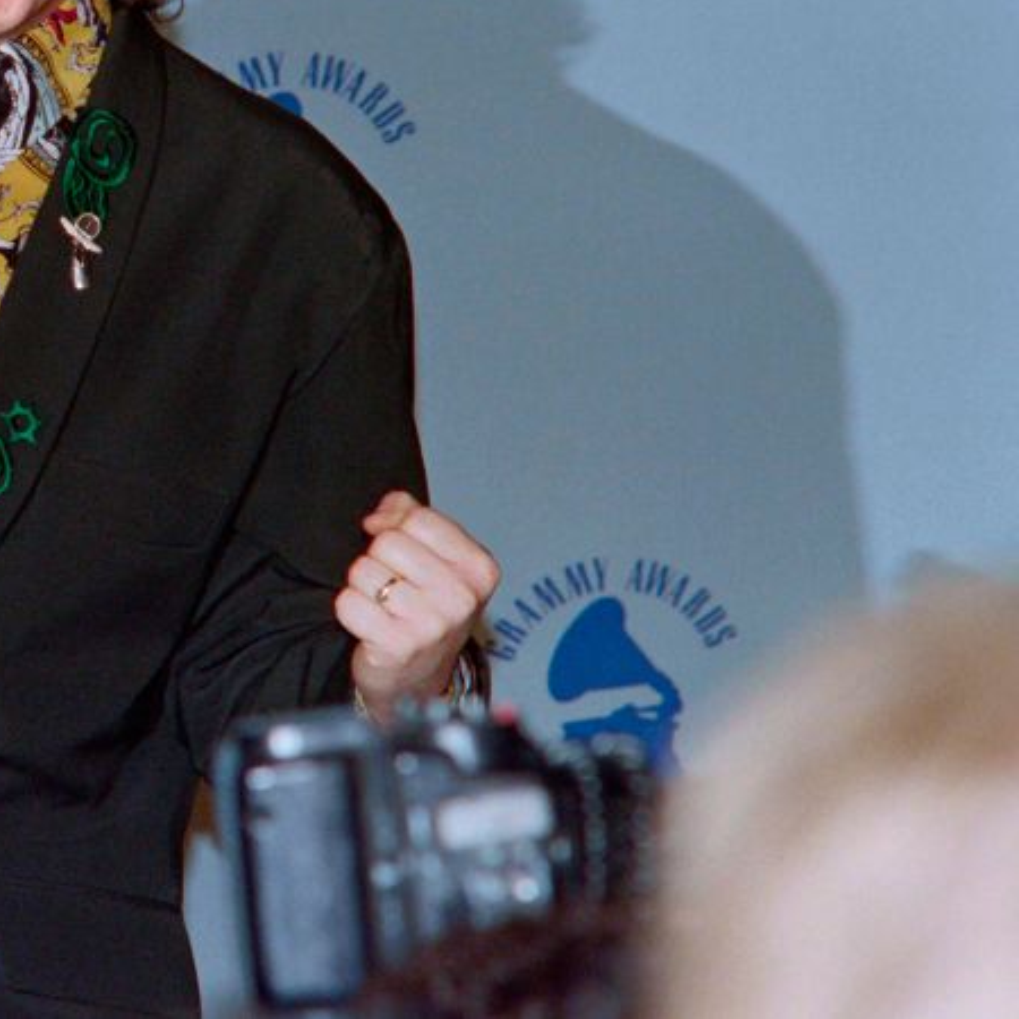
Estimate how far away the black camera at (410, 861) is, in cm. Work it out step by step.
Opposite edges: (220, 812), (656, 812)
Actual size ≈ 18.6 cm
Size in the image = 656 − 220 = 436 px
Focal length ≈ 10840 px
Depth = focal length × actual size / size in the image = 10840 × 18.6 / 436 = 462.4 cm
